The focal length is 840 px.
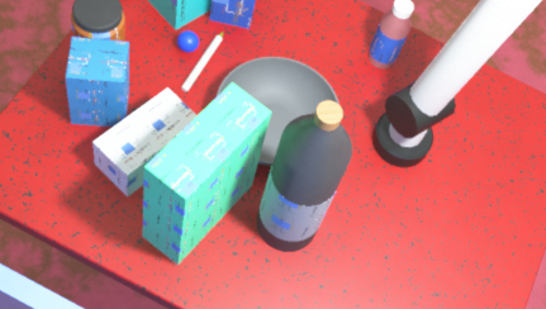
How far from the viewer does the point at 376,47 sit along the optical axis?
132.1 centimetres

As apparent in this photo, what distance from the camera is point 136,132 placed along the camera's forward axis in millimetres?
1161

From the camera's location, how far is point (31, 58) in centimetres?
202.1

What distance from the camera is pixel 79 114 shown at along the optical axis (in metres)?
1.21

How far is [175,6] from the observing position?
128.5cm

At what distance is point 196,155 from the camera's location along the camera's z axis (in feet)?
3.27

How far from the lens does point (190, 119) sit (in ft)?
3.88

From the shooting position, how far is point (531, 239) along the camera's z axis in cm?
124.6

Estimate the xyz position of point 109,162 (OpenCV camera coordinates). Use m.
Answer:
(-0.220, 0.011, 1.150)

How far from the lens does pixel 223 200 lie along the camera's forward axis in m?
1.13

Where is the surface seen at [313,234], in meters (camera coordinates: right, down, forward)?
(0.056, 0.111, 1.164)

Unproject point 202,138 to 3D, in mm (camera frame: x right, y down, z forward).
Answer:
(-84, -19, 1008)
